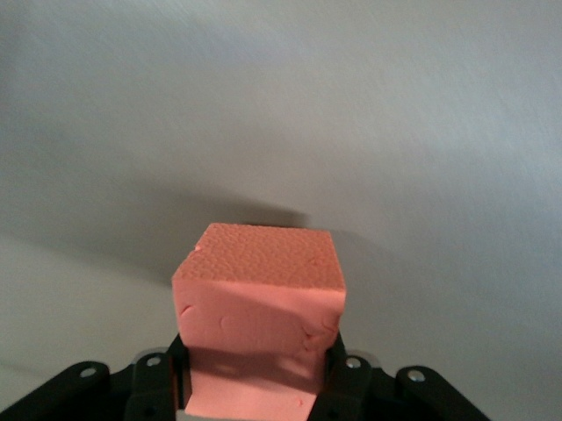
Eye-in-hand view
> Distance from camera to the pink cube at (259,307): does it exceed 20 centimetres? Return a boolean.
false
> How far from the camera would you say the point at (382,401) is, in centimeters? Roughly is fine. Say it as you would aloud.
ten centimetres
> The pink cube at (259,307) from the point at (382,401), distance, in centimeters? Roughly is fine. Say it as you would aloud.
five centimetres
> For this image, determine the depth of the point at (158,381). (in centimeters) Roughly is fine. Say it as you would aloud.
ten centimetres
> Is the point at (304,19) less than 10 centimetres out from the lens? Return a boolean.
false
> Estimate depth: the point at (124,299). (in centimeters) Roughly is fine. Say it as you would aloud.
twenty-two centimetres
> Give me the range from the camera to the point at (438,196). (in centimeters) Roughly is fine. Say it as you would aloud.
eighteen centimetres
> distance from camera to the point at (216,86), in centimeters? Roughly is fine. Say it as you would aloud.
seventeen centimetres
